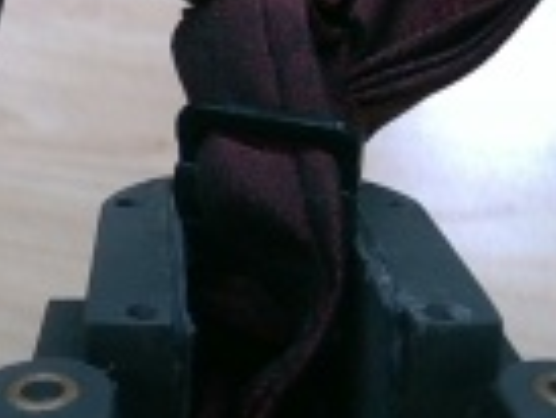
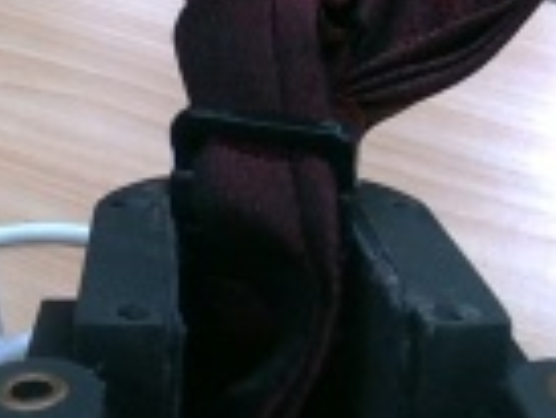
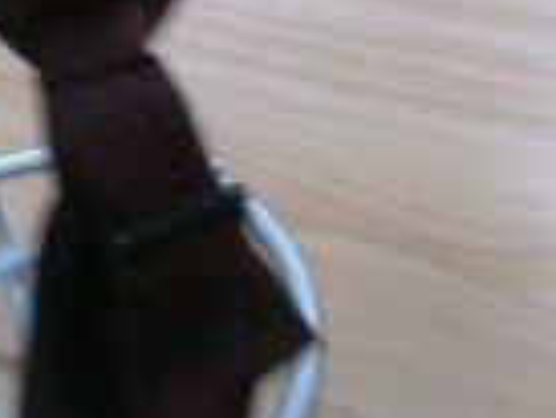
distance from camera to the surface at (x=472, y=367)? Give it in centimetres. 20.5 centimetres
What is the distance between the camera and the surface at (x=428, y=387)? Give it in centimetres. 20.2 centimetres
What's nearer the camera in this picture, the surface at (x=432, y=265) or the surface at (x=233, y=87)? the surface at (x=432, y=265)
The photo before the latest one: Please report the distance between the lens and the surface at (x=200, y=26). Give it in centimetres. 10.6 centimetres
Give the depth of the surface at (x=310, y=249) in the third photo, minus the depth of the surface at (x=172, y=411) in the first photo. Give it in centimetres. 15.6 centimetres
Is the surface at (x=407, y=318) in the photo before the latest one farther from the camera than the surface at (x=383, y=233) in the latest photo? no
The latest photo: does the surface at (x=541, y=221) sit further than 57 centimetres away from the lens no
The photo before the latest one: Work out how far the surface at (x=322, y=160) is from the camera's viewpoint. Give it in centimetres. 9.7 centimetres
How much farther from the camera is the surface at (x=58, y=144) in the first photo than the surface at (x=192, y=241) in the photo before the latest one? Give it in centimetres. 15.4 centimetres
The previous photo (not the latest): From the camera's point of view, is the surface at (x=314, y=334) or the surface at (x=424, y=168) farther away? the surface at (x=424, y=168)
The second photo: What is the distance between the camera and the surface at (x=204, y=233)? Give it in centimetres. 9.6 centimetres
